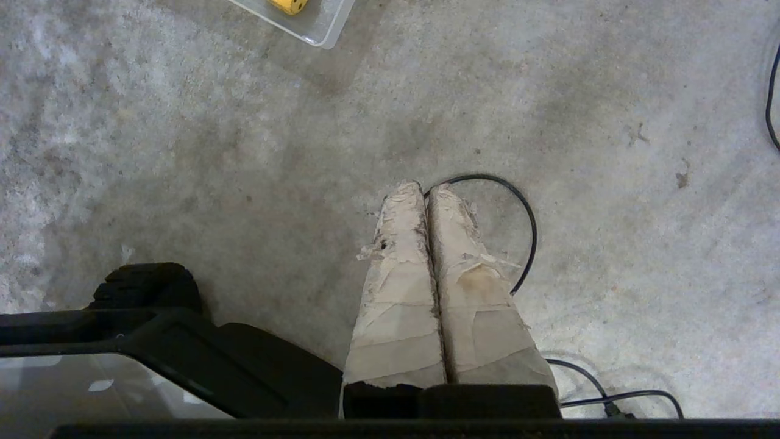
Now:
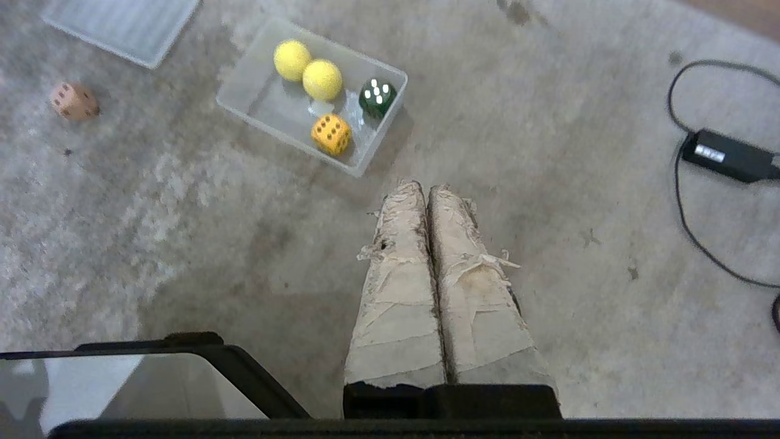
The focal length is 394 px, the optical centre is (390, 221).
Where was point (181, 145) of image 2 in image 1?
[62, 1]
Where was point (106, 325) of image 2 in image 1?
[42, 247]
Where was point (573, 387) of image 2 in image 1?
[583, 306]
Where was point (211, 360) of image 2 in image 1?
[146, 362]
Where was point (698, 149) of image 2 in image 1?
out of view
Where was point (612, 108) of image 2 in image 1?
out of view
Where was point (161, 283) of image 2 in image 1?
[92, 199]
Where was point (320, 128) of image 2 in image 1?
out of view
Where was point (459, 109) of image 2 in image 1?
out of view
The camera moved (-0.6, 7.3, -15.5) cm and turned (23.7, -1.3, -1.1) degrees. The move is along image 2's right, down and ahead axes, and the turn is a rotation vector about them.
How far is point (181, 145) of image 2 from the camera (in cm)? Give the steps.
Match in image 1: (62, 1)
Lens distortion: small
With the camera's turn undone = (62, 1) rotated by (-23.7, 1.3, 1.1) degrees = (118, 180)
Parallax in x = 118 - 181 = -63 px
Pixels from centre = 118 - 390 = -272 px
Depth = (focal length * move right - pixels from centre * move ahead) / parallax = (394 * (-0.6) - (-272) * (-15.5)) / (-63) = (-236.4 - 4216) / (-63) = -4452.4 / (-63) = 70.7 cm
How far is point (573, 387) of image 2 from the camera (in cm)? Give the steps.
Match in image 1: (583, 306)
Lens distortion: small
With the camera's turn undone = (583, 306) rotated by (-23.7, 1.3, 1.1) degrees = (633, 514)
Parallax in y = 514 - 387 = 127 px
Pixels from centre = 514 - 221 = 293 px
Depth = (focal length * move down - pixels from centre * move ahead) / parallax = (394 * 7.3 - 293 * (-15.5)) / 127 = (2876.2 - (-4541.5)) / 127 = 7417.7 / 127 = 58.4 cm
